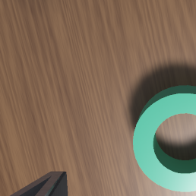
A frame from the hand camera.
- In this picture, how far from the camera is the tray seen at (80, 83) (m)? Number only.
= 0.250
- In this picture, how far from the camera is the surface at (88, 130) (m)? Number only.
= 0.255
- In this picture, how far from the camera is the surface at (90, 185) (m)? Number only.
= 0.263
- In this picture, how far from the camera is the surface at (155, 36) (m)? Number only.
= 0.237
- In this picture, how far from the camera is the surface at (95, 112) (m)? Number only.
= 0.252
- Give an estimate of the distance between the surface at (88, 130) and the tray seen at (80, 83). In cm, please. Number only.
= 2.6
